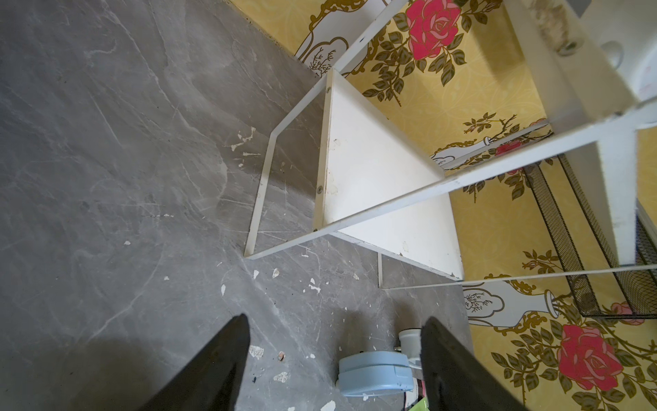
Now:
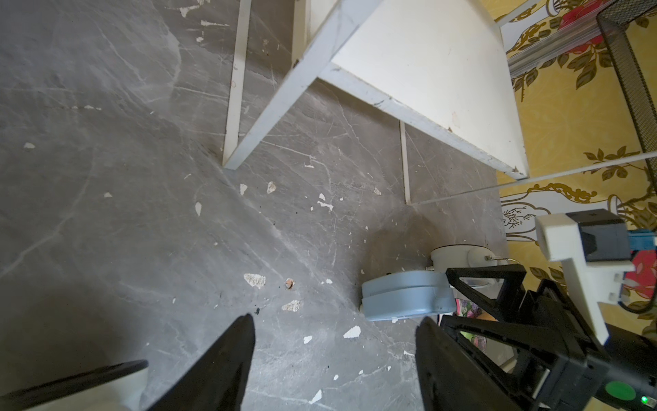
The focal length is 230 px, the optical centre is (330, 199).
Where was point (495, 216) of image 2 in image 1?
[457, 300]
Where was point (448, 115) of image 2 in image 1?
[399, 245]
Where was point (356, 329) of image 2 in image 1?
[332, 404]
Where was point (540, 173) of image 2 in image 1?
[492, 264]
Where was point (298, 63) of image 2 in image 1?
[316, 231]
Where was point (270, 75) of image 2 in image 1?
[284, 187]
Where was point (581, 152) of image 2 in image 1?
[521, 251]
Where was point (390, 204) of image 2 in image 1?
[366, 288]
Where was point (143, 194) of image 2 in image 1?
[189, 277]
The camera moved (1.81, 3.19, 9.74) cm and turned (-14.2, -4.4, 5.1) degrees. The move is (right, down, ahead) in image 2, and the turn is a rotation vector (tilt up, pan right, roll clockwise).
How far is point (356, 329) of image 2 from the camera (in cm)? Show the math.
Same point in image 1: (332, 404)
Lens distortion: small, but non-square pixels can throw off triangulation
Depth ≈ 28.1 cm
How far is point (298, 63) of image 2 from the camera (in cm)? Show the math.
Same point in image 1: (316, 231)
Lens distortion: small, but non-square pixels can throw off triangulation
Depth ≈ 10.0 cm
